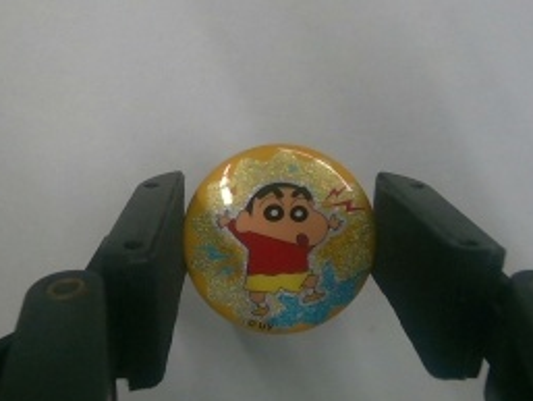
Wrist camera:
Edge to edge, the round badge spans 4 cm.
